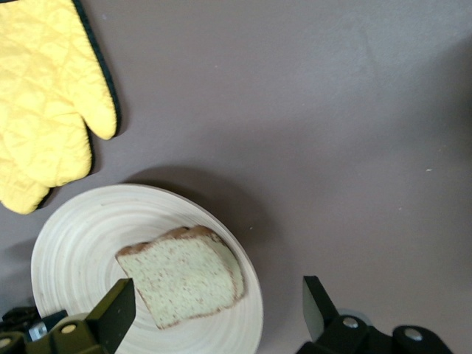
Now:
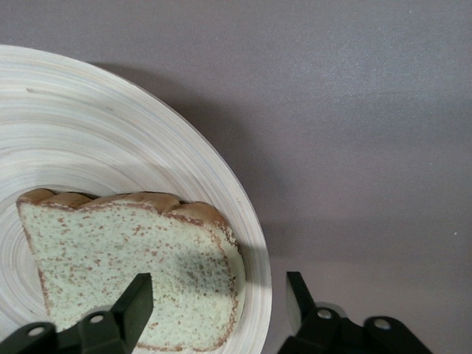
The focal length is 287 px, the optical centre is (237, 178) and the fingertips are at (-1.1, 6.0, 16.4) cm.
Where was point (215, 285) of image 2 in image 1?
[217, 266]
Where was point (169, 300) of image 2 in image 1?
[201, 283]
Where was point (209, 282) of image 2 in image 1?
[213, 266]
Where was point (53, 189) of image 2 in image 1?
[129, 245]
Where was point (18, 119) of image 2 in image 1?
[102, 219]
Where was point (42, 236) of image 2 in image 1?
[132, 270]
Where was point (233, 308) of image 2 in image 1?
[231, 276]
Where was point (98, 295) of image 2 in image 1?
[168, 293]
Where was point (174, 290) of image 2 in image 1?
[201, 277]
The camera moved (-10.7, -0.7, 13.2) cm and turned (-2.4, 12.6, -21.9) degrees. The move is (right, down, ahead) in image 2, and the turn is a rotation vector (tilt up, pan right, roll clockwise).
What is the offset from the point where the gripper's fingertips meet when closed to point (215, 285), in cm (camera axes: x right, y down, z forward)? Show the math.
Match in image 1: (217, 266)
Lens distortion: small
Without the rotation = (217, 266) rotated by (2.4, -12.6, 21.9) degrees = (123, 231)
Parallax in x = 123 - 215 = -92 px
Pixels from centre = 123 - 237 = -114 px
Depth = (focal length × move right - pixels from centre × move ahead) / parallax = (287 × (-10.7) - (-114) × 13.2) / (-92) = (-3070.9 - (-1504.8)) / (-92) = -1566.1 / (-92) = 17.0 cm
Right of the camera = (x - centre x) × depth / focal length = (215 - 237) × 17.0 / 287 = -1.3 cm
Down from the camera = (y - centre y) × depth / focal length = (285 - 178) × 17.0 / 287 = 6.3 cm
Offset = (right, down, depth) - fingertips = (-1.3, 6.3, 17.0) - (-1.1, 6.0, 16.4) = (-0.2, 0.3, 0.6) cm
Would the fingertips close on that exact spot? maybe
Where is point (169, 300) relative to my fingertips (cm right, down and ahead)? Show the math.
Match in image 1: (201, 283)
Lens distortion: small
Without the rotation = (201, 283) rotated by (2.4, -12.6, 21.9) degrees = (99, 242)
Parallax in x = 99 - 169 = -70 px
Pixels from centre = 99 - 237 = -138 px
Depth = (focal length × move right - pixels from centre × move ahead) / parallax = (287 × (-10.7) - (-138) × 13.2) / (-70) = (-3070.9 - (-1821.6)) / (-70) = -1249.3 / (-70) = 17.8 cm
Right of the camera = (x - centre x) × depth / focal length = (169 - 237) × 17.8 / 287 = -4.2 cm
Down from the camera = (y - centre y) × depth / focal length = (300 - 178) × 17.8 / 287 = 7.6 cm
Offset = (right, down, depth) - fingertips = (-4.2, 7.6, 17.8) - (-1.1, 6.0, 16.4) = (-3.1, 1.6, 1.4) cm
Would the fingertips close on that exact spot? no
